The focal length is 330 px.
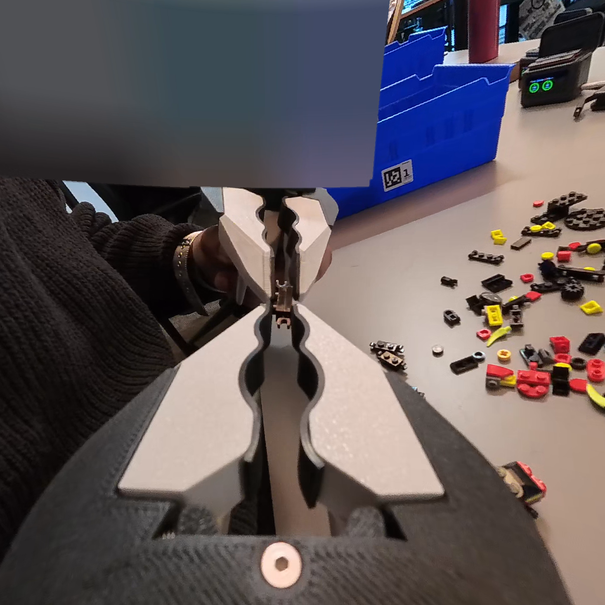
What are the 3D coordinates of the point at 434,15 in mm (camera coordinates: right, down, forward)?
(1348, -2927, 3859)

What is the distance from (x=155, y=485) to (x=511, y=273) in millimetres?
321

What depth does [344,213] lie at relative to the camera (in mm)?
503

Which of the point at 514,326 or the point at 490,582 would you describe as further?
the point at 514,326

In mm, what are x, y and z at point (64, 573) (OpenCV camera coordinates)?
(-37, 42, 46)

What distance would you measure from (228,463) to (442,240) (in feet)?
1.189

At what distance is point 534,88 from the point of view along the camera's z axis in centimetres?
58.2

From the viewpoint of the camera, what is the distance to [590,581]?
13.4 centimetres

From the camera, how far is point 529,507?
0.504ft

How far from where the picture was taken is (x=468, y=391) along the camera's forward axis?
0.221 meters

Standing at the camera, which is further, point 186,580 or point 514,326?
point 514,326

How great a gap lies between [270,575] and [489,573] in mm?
35

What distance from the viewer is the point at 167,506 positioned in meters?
0.057

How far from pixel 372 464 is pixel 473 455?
0.022m

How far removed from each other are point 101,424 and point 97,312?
0.076 m

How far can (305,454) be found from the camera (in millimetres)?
70

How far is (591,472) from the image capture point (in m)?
0.166

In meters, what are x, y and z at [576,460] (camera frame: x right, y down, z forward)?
(0.140, 0.082, 0.171)

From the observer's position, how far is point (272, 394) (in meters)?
0.272

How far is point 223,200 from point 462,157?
0.398 meters
